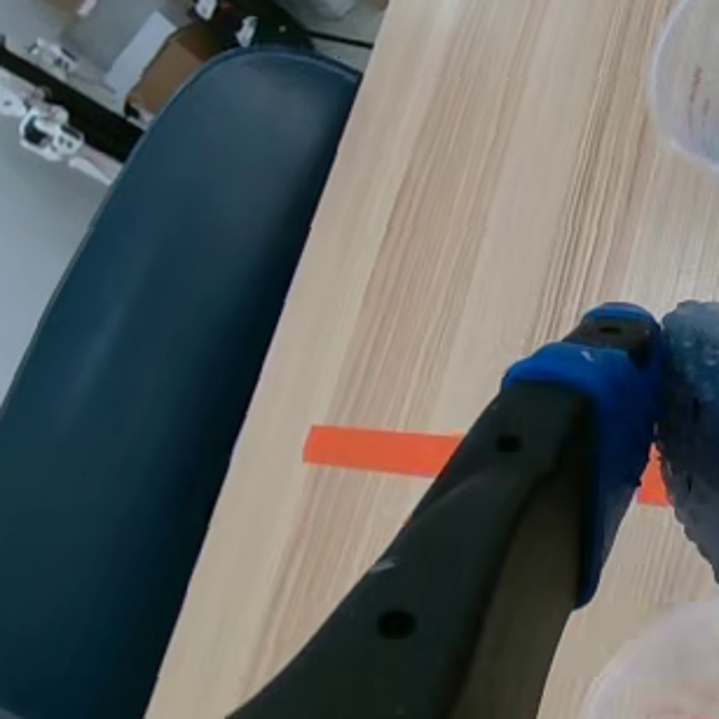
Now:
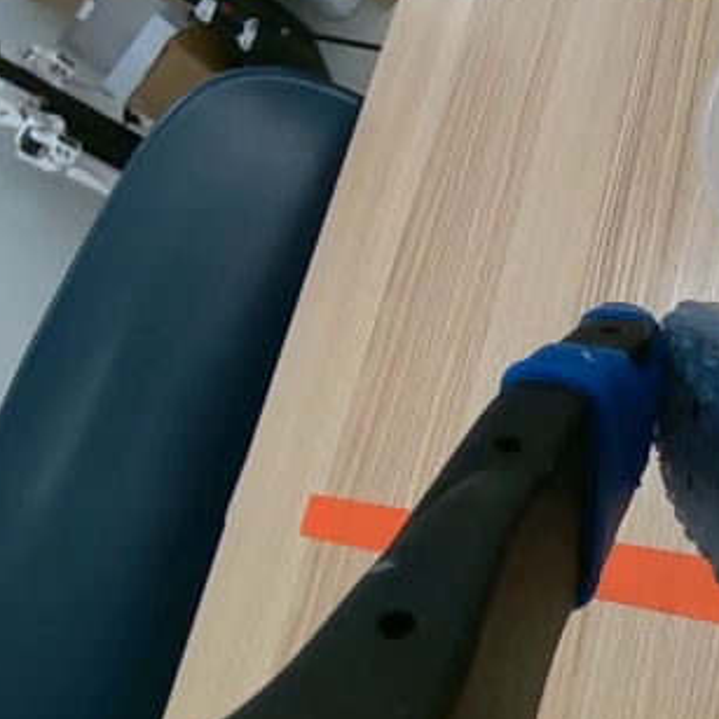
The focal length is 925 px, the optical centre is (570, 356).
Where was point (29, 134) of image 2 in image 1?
[33, 124]
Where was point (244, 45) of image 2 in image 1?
[243, 42]
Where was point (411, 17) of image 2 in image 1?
[405, 5]
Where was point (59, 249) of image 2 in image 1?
[60, 238]
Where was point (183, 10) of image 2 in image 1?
[184, 7]
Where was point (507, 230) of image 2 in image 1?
[491, 186]
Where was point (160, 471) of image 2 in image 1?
[171, 414]
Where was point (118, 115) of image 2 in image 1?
[119, 109]
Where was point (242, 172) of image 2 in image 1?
[250, 141]
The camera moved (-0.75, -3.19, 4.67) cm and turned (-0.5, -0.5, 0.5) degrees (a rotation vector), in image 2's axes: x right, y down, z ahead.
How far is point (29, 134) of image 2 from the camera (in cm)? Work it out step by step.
Same point in image 1: (33, 124)
Lens distortion: too large to triangulate
Estimated depth ≈ 150.8 cm
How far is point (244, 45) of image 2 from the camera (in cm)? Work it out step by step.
Same point in image 1: (243, 42)
Lens distortion: small
With the camera's turn undone = (243, 42) rotated by (0.5, 0.5, -0.5) degrees = (248, 37)
Disparity in y = 37 - 45 = -8 px, too small to triangulate
Estimated depth ≈ 201.3 cm
